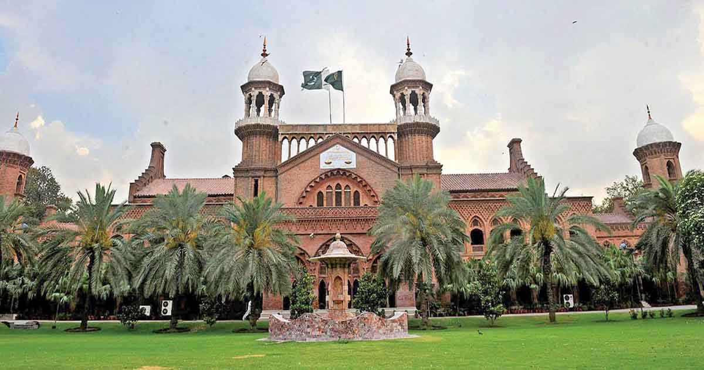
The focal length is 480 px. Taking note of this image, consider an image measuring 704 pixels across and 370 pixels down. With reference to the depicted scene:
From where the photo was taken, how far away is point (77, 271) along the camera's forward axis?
91.6 feet

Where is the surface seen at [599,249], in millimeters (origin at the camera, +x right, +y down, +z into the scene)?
(14684, 3850, 28672)

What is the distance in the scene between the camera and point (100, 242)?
28.8 m

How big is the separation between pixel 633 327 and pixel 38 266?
31.8 metres

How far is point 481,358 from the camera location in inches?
473

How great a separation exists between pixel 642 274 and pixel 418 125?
64.7ft

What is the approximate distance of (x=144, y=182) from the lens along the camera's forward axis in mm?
48344

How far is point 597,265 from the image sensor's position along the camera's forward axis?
90.5 feet

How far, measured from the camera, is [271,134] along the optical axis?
4025cm

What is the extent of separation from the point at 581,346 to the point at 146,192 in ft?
137

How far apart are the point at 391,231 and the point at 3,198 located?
2423cm

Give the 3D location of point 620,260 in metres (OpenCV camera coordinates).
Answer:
(19.08, 5.35, 34.25)

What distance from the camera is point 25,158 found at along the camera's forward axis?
155ft

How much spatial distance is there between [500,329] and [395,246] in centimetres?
681

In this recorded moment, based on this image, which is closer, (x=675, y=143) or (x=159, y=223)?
(x=159, y=223)

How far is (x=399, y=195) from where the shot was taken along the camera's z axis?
91.5 feet

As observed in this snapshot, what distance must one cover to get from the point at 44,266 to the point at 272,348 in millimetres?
19781

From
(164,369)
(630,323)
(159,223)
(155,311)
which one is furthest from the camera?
(155,311)

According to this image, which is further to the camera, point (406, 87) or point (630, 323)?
point (406, 87)

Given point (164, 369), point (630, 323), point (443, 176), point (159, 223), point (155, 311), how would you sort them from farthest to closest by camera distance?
1. point (443, 176)
2. point (155, 311)
3. point (159, 223)
4. point (630, 323)
5. point (164, 369)

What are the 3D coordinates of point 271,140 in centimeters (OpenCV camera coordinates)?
(-669, -370, 4031)

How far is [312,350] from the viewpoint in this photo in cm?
1489

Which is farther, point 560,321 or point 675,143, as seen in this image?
point 675,143
